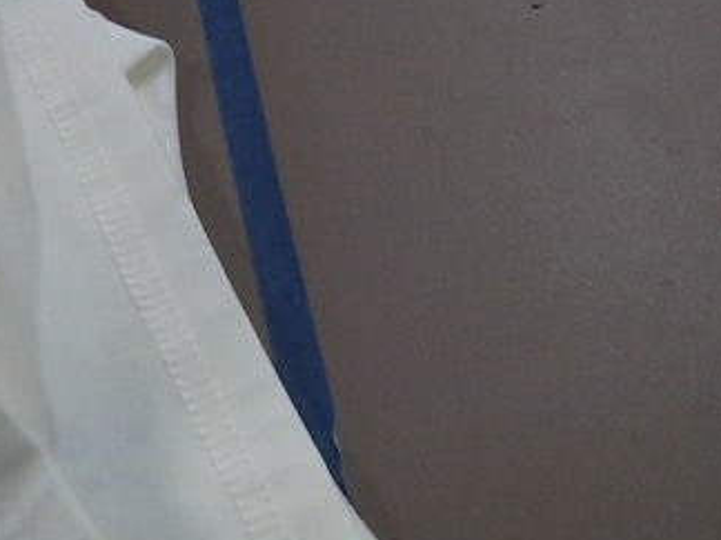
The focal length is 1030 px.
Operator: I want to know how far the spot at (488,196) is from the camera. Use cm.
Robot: Approx. 22.8 centimeters
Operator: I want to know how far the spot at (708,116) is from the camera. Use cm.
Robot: Approx. 23.1 centimeters
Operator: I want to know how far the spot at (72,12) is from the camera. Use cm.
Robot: Approx. 26.5 centimeters
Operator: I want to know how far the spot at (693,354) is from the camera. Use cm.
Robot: Approx. 20.5 centimeters
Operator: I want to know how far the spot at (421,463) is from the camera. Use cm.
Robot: Approx. 20.3 centimeters
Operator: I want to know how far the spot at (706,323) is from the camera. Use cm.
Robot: Approx. 20.8 centimeters
